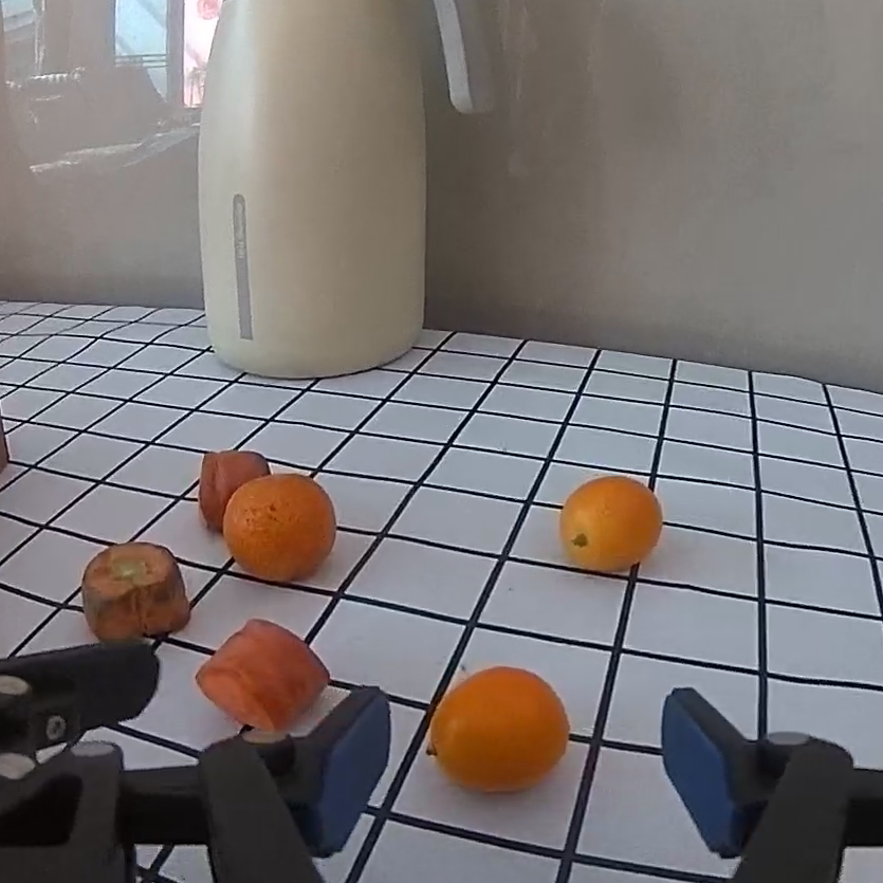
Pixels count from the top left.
To fit around the orange located at (498,728), the fingers should spread 3.3 centimeters.
Of the cream thermos jug and the orange located at (498,728), the camera is farther from the cream thermos jug.
